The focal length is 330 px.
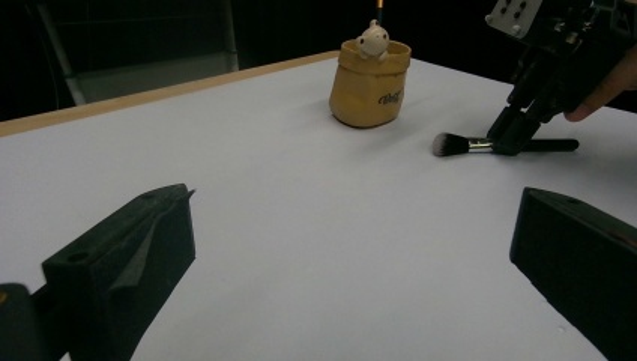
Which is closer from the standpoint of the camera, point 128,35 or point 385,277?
point 385,277

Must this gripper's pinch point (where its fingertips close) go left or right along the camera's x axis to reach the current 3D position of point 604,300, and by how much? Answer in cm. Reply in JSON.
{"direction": "right", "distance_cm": 4.9}

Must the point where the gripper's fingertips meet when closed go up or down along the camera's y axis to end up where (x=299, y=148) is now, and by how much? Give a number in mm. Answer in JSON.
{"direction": "up", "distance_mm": 40}

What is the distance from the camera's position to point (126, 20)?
141.6 centimetres

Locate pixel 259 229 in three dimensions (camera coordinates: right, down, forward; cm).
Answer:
(-4.2, 3.4, 22.8)

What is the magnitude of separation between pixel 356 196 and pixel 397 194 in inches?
1.33

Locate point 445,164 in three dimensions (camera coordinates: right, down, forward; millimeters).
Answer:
(119, -15, 308)

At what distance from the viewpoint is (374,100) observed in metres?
0.34

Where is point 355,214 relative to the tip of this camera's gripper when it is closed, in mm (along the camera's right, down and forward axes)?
(18, 18, 131)

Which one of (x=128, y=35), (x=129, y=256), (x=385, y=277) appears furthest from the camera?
(x=128, y=35)

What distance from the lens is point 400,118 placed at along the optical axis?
390 millimetres

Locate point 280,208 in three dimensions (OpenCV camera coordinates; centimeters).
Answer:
(-2.9, 2.1, 24.8)

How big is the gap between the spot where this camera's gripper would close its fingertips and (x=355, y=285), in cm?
9.7

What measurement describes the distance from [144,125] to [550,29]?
0.38 metres

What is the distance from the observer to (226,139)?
33.3 cm

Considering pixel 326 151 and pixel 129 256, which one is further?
pixel 326 151

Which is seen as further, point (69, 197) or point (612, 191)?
point (612, 191)

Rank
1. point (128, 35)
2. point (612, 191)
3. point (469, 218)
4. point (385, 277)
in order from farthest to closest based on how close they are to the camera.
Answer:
point (128, 35) > point (612, 191) > point (469, 218) > point (385, 277)

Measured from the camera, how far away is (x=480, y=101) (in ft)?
1.44

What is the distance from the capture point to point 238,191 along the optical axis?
10.32 inches

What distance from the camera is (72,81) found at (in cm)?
134.9

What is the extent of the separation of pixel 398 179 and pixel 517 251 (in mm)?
197

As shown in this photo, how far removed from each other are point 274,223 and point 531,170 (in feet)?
0.81

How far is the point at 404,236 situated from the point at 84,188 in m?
0.25

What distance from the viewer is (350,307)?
0.594 feet

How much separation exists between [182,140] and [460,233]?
0.27m

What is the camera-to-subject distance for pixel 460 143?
1.023 ft
